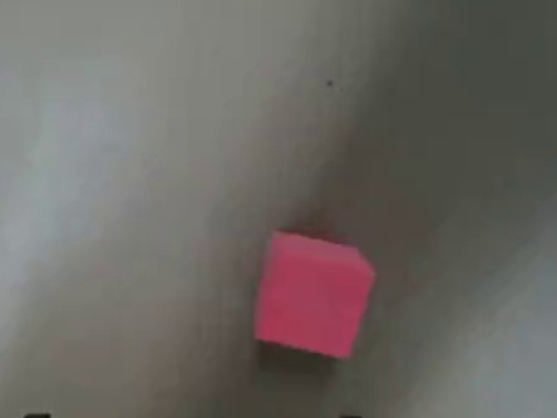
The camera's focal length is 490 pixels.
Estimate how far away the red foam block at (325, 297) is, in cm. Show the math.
True size ≈ 6.4 cm
Opposite edges: (261, 283), (365, 307)
Size in pixels = √((365 - 261)² + (307 - 283)²) = 107 px
Distance from the camera = focal length · true size / size in pixels = 490 · 6.4 / 107 = 29.3 cm
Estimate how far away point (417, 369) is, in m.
0.349
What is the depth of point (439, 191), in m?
0.313
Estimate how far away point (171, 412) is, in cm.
37.7
